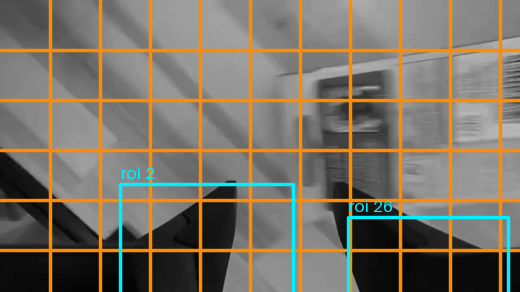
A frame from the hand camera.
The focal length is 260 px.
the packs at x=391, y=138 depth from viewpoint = 4.5 in
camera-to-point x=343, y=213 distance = 3.6 in
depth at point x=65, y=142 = 5.6 in
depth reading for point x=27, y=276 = 1.4 in
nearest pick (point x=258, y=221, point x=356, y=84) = Point x=356, y=84
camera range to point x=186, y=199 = 5.6 in
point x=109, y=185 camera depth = 5.7 in
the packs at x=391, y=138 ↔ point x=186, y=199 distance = 4.2 in
